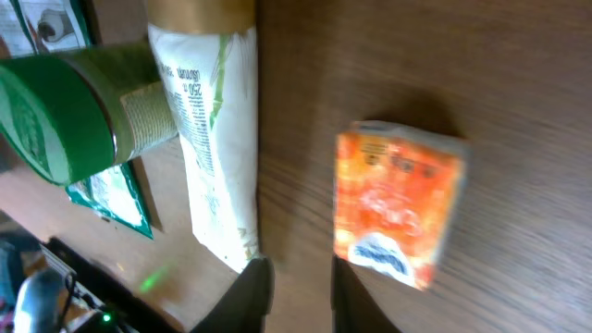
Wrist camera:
depth from camera for the point at (399, 151) -> 11.9 cm
What's the length of the vector from the point at (572, 24) to the point at (284, 52)? -> 11.1 cm
is the point at (107, 110) closer than 30 cm to the camera -> yes
